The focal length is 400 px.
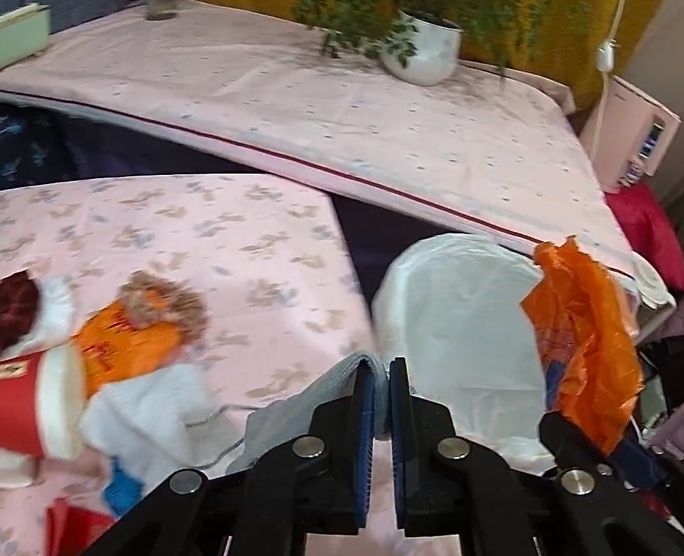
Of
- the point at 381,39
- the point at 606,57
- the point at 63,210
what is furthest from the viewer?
the point at 381,39

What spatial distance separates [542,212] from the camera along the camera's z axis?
0.476 meters

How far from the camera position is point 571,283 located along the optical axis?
196 mm

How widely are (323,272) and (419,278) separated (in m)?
0.100

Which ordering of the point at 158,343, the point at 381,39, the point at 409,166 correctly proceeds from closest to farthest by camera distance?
1. the point at 158,343
2. the point at 409,166
3. the point at 381,39

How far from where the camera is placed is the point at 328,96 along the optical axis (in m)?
0.601

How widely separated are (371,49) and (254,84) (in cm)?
24.9

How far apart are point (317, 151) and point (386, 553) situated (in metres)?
0.419

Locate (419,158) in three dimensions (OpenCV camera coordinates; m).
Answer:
(0.101, -0.158, 0.504)

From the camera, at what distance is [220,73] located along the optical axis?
0.608m

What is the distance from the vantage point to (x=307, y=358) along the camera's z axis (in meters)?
0.317

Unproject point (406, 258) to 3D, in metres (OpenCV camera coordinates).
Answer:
(0.061, -0.019, 0.381)

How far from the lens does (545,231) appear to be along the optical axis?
44.8cm

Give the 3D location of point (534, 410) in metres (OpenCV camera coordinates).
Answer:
(0.227, 0.161, 0.422)

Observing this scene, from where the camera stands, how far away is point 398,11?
0.666m

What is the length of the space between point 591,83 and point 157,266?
0.992 m

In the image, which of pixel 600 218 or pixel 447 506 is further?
pixel 600 218

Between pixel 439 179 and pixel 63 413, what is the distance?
45.9 cm

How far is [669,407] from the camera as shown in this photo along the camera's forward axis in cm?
62.5

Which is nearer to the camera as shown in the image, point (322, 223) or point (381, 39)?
point (322, 223)

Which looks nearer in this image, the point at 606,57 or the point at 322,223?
the point at 322,223

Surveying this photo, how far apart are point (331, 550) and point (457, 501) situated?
0.204m

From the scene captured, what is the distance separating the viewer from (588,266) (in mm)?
189
